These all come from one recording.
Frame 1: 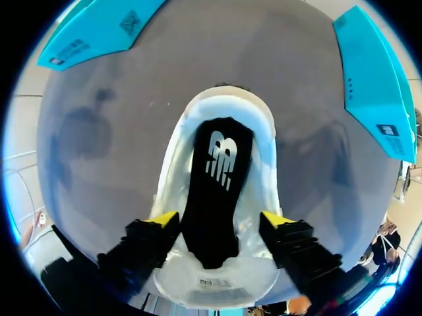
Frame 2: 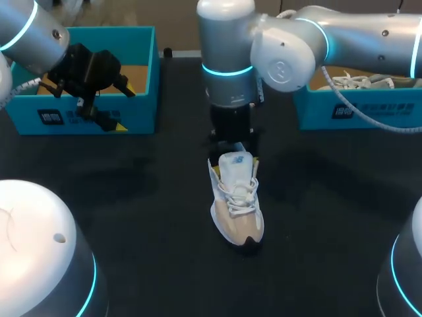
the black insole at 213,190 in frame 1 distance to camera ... 5.5 in
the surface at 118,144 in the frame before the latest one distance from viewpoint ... 6.8 in
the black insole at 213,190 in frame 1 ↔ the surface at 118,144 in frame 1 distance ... 6.6 in
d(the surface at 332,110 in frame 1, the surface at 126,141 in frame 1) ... 13.5 in
